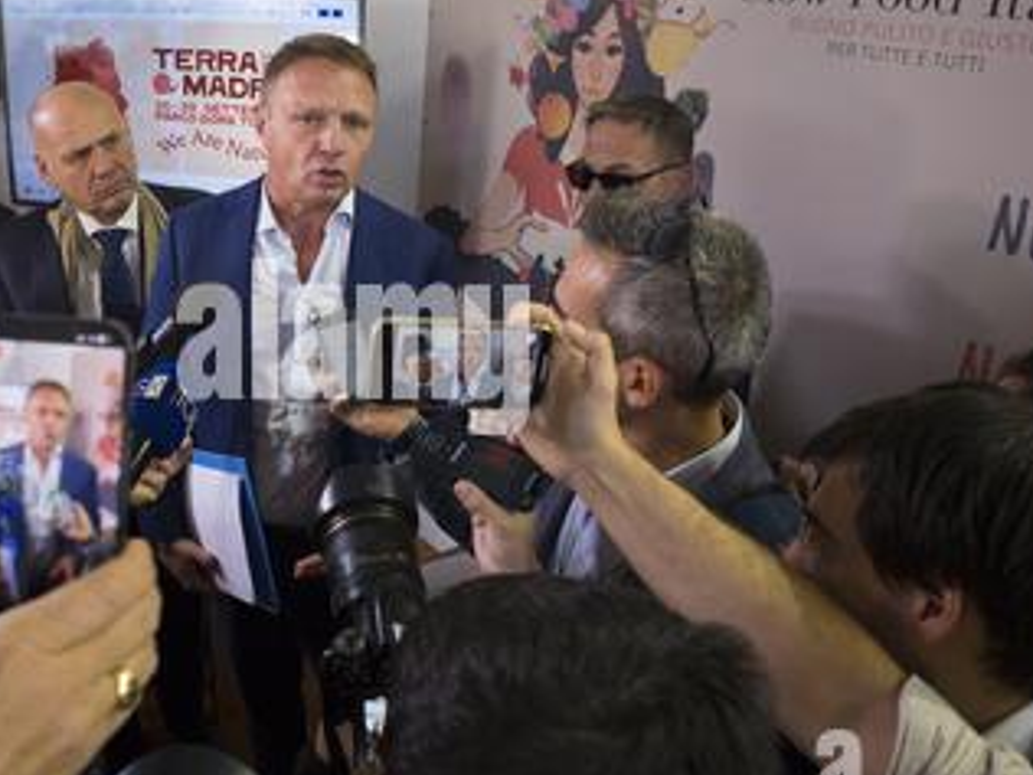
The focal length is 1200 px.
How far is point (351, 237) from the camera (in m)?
1.716
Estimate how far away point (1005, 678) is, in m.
0.911
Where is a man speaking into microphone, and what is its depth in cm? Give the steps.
Pixel: (282, 276)
Opposite edges: (263, 773), (315, 34)
Size in pixels = sqrt((315 - 263)**2 + (773 - 34)**2) = 741 px
Actual size ~ 106.0 cm
Distance = focal length * actual size / size in pixels = 1200 * 106.0 / 741 = 171.7 cm
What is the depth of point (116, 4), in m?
2.344
